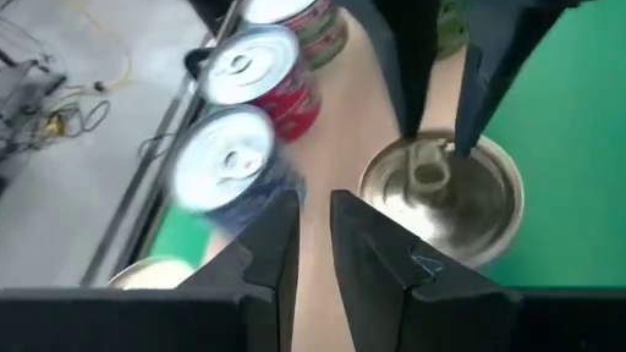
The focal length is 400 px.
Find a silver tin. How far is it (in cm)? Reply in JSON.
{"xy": [254, 59], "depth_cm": 32.5}
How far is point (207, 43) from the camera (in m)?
2.332
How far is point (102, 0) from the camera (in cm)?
332.1
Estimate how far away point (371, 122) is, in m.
0.319
